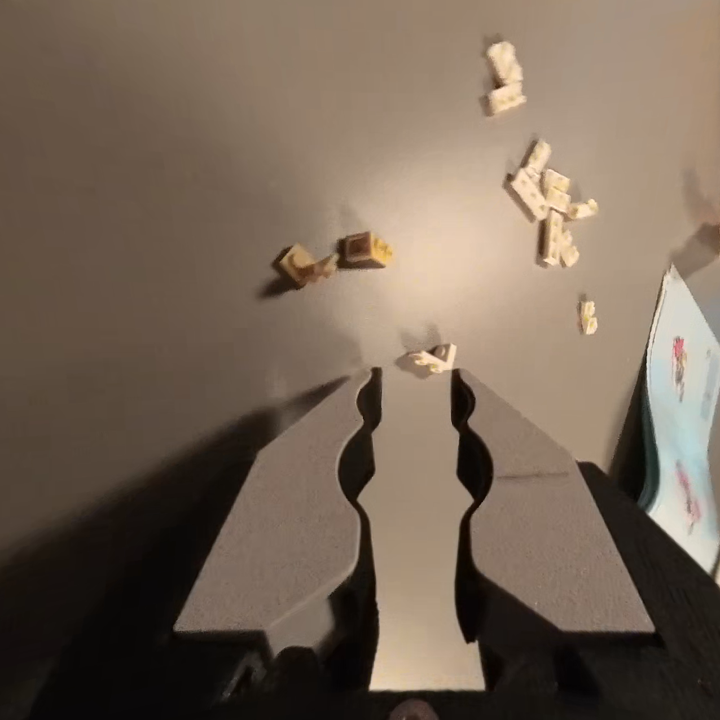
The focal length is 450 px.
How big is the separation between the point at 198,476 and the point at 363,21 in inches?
6.37

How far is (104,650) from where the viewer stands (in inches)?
2.46

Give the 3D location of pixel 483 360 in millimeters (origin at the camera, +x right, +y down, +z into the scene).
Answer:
(55, 1, 194)

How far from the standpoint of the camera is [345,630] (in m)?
0.070

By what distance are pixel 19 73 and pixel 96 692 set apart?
0.421 ft

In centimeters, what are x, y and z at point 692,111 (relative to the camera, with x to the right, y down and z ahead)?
(24.8, -18.2, 33.0)

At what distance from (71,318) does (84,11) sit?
0.073m

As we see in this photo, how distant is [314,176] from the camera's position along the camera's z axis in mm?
158

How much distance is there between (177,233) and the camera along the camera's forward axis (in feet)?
0.440

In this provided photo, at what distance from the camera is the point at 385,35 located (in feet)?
0.586

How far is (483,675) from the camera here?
180mm

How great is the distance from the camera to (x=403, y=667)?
0.522ft

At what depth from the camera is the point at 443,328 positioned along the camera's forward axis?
7.21 inches

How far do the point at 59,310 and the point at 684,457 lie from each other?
33.7 centimetres

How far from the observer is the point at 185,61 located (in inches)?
5.53

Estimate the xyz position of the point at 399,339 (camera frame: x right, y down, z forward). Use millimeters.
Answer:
(16, -6, 171)
